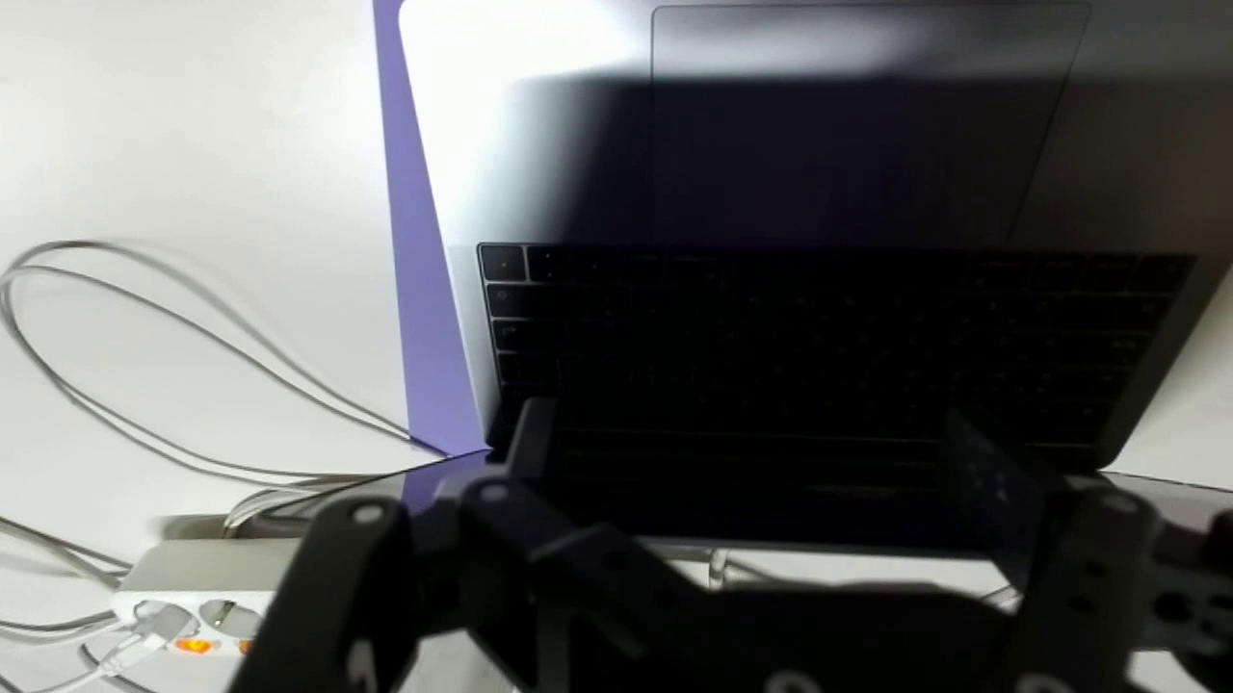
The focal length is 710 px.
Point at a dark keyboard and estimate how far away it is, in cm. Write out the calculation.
Pixel: (682, 320)
Edge pixels: (492, 338), (1144, 350)
Apparent size = √((1144 − 492)² + (350 − 338)²) = 652 px
Actual size ≈ 28.3 cm
Depth = focal length × actual size ÷ apparent size = 710 × 28.3 ÷ 652 = 30.8 cm
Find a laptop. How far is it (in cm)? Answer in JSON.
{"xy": [824, 219], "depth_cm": 28.0}
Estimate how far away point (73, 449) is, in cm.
40.0
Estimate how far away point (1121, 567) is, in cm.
9.2
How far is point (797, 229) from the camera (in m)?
0.28
